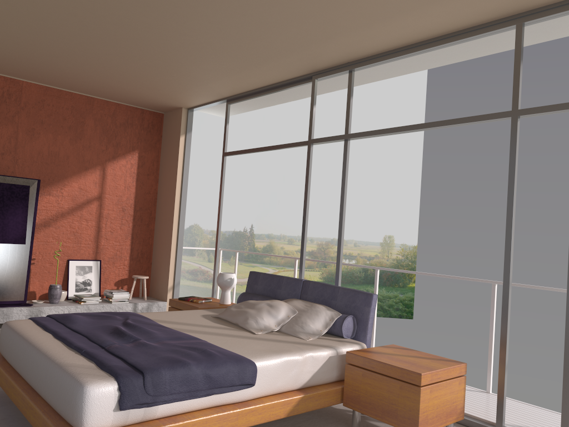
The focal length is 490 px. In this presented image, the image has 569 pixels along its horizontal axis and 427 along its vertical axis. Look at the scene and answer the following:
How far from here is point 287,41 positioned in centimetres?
458

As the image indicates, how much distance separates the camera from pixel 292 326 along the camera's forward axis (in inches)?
158

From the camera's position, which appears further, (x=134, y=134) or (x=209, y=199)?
(x=209, y=199)

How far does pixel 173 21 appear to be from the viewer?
430 centimetres

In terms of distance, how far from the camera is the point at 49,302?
6386 mm

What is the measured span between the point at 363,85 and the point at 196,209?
10364 millimetres

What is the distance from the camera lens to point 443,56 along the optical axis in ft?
15.4

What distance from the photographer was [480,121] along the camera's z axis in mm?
3905

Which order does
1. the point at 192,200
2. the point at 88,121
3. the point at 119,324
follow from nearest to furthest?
the point at 119,324 < the point at 88,121 < the point at 192,200

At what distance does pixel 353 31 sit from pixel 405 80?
71.6ft

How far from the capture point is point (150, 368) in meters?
2.69

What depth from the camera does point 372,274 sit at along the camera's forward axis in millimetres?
24292

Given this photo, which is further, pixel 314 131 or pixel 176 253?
pixel 314 131

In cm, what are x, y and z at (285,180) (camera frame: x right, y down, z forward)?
(4, -161, 2435)

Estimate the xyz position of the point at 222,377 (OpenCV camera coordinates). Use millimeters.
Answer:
(-366, 969, 2907)

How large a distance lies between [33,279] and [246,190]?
58.7 feet

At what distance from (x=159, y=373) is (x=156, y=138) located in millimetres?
5590

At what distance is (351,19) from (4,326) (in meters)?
3.60

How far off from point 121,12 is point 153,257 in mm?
4250

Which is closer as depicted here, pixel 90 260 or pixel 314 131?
pixel 90 260

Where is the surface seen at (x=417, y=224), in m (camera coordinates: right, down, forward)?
(6.61, 0.54, 24.46)

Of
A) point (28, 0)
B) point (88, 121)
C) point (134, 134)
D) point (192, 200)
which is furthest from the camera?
point (192, 200)

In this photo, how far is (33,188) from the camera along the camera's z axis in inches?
244
